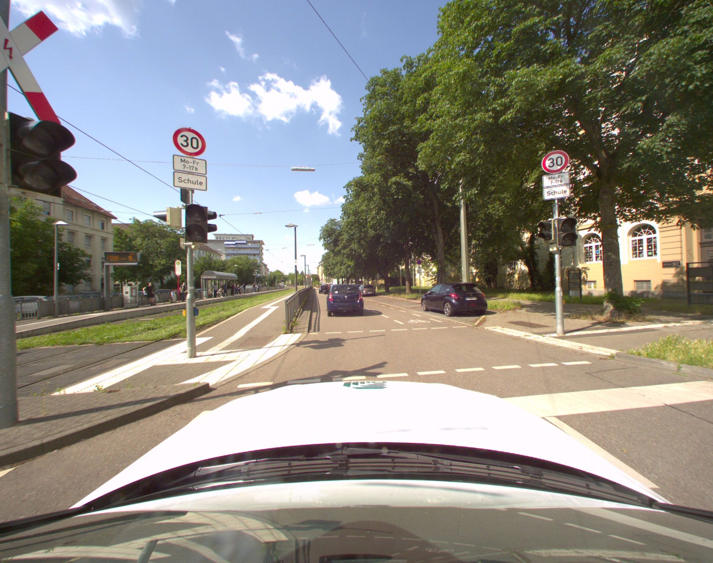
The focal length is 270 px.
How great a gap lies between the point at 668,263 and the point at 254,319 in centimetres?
2342

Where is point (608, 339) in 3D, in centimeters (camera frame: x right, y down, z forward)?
(588, 140, 634)

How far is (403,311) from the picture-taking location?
14.2 m

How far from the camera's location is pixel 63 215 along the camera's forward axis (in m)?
41.0

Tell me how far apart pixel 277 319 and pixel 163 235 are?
148 ft

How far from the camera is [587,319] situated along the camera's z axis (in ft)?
28.8

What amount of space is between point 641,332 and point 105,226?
7030 centimetres

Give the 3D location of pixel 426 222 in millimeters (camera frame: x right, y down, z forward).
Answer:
(6407, -5551, 26146)

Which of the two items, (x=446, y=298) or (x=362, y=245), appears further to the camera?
(x=362, y=245)

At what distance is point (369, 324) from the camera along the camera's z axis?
9470 mm

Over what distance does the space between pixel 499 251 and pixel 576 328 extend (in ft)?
44.8

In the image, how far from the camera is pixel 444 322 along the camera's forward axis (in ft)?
32.1

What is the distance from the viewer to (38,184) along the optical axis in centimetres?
284

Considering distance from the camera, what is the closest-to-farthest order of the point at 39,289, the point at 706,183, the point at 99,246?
the point at 706,183 → the point at 39,289 → the point at 99,246

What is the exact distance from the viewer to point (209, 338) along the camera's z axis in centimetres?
762

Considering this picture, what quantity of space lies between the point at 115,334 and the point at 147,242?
44366mm

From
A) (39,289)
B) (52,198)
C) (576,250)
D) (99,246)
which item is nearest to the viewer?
(52,198)

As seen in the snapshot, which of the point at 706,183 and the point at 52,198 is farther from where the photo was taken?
the point at 706,183

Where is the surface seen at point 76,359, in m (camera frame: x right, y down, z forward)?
(-6.35, 1.75, 5.94)

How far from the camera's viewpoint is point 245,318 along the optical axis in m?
11.0

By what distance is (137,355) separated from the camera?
5972mm

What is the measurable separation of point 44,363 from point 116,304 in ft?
46.0
